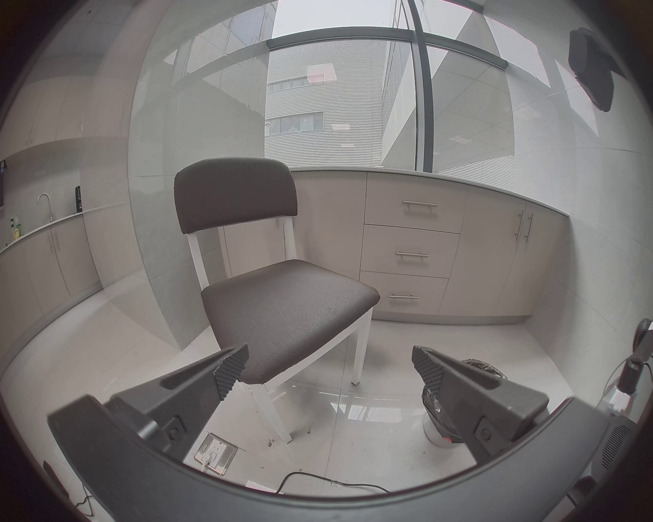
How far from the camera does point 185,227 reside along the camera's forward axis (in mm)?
390

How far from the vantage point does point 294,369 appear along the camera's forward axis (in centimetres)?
28.3

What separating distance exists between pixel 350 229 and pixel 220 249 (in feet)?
2.479

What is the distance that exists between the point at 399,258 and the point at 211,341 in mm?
1025

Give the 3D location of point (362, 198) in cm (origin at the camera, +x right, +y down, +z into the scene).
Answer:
(15.0, -26.6, 71.7)

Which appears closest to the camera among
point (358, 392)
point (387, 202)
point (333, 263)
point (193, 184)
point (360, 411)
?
point (193, 184)

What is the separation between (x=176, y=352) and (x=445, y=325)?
4.881ft

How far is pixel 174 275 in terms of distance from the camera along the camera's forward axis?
643 mm

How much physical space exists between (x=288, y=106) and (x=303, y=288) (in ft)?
4.683

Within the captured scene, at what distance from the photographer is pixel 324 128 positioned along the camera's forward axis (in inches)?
42.72

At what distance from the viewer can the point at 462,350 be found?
0.710 m

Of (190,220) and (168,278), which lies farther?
(168,278)

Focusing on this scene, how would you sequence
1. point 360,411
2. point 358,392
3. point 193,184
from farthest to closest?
point 358,392
point 360,411
point 193,184

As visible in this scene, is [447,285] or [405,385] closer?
[405,385]

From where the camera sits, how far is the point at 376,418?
0.467m

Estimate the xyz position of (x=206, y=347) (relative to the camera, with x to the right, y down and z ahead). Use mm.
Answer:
(-604, 434, 718)

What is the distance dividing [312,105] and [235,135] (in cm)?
61.5

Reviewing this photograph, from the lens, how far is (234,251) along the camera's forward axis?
3.063ft

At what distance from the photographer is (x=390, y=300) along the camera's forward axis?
0.865 metres

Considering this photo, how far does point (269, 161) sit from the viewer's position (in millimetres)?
526

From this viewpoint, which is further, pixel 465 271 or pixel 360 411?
pixel 465 271

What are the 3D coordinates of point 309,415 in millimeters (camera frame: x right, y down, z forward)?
(-62, 539, 485)

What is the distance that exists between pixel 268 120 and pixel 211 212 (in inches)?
48.48
